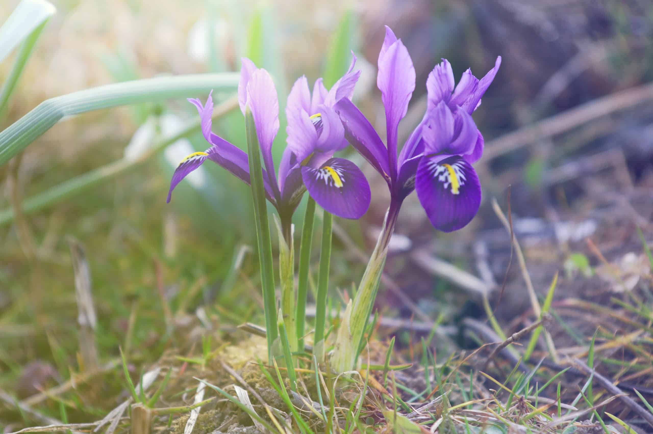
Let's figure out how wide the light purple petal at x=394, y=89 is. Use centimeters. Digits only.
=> 1.0
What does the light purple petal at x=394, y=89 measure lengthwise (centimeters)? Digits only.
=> 4.5
